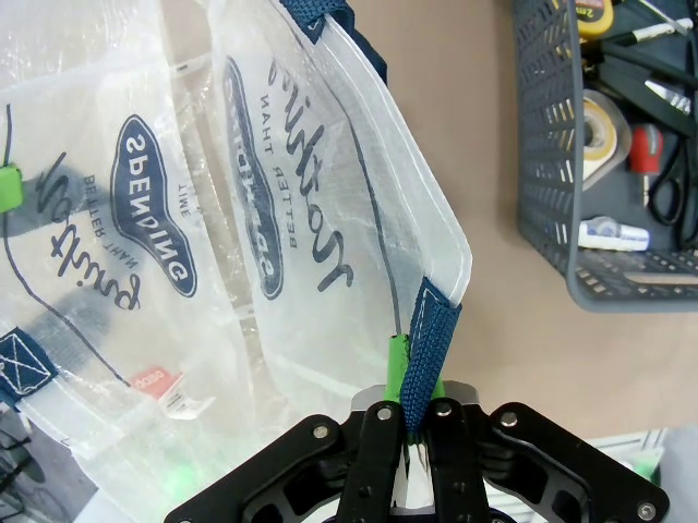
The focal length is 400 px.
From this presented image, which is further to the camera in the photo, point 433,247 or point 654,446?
point 654,446

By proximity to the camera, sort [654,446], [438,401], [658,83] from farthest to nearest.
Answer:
[654,446]
[658,83]
[438,401]

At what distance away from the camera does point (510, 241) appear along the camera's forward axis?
0.998 feet

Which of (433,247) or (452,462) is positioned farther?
(433,247)

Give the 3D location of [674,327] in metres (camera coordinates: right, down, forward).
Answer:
(0.328, 0.054, 0.292)

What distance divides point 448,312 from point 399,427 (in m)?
0.036

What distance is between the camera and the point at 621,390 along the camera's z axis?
12.37 inches

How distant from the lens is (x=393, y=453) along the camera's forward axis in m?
0.088

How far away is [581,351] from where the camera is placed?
0.313m

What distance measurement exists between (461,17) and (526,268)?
0.216 m

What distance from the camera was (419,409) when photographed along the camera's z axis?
110 millimetres

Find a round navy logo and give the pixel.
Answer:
(158, 245)

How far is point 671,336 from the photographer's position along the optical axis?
29.4 cm

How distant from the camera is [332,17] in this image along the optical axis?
0.365ft

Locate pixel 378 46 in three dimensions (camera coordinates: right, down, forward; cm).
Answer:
(2.9, -18.5, 28.7)

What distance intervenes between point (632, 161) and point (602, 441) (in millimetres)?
281

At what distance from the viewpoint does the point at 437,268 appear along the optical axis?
0.397 ft

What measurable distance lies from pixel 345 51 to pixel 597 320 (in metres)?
0.317
